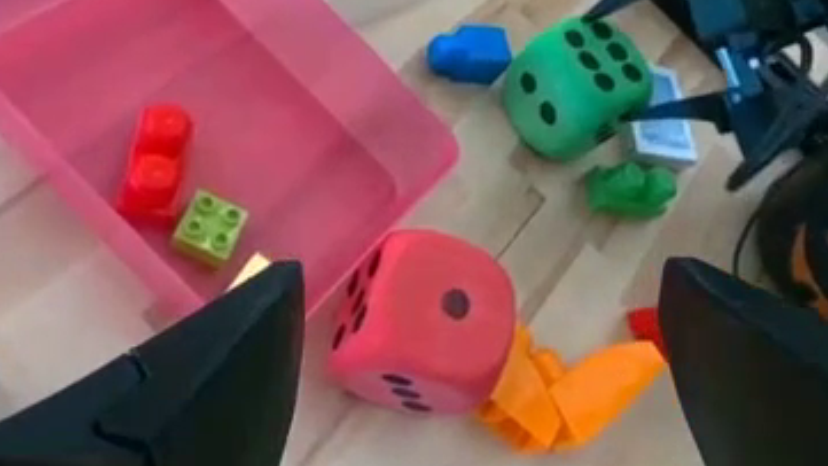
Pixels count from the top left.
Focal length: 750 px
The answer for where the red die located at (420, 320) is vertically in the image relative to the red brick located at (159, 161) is down.
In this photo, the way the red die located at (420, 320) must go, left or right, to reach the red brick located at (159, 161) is left.
